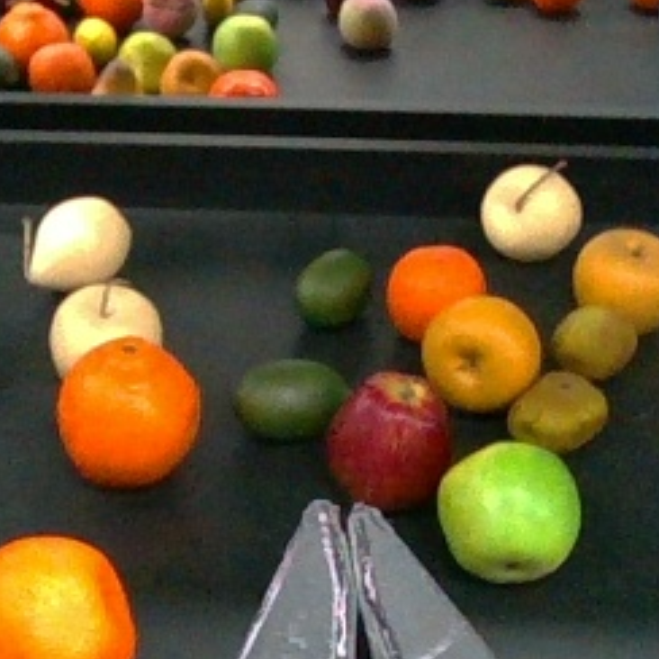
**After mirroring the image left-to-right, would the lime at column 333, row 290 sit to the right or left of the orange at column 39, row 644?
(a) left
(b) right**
(a)

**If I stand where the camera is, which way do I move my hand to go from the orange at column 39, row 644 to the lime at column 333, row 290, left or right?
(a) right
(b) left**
(a)

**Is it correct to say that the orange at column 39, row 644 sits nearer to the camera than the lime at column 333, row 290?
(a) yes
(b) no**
(a)

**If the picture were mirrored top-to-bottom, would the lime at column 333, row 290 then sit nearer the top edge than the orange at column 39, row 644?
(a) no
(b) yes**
(a)

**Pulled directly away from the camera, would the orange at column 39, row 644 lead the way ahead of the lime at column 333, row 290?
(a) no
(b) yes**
(a)

